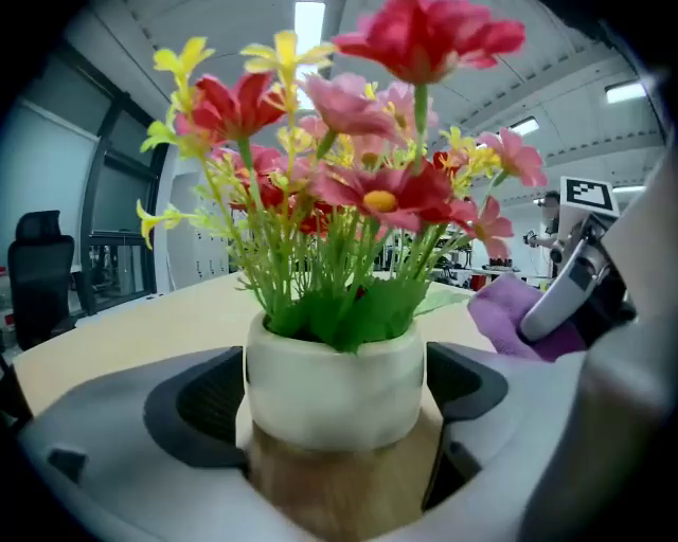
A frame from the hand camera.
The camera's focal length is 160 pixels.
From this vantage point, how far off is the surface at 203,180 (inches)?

I'd estimate 59.3 in.

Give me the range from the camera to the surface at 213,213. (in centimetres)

It's about 183.7 cm away.

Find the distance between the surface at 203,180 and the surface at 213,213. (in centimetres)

They're about 47.5 cm apart.

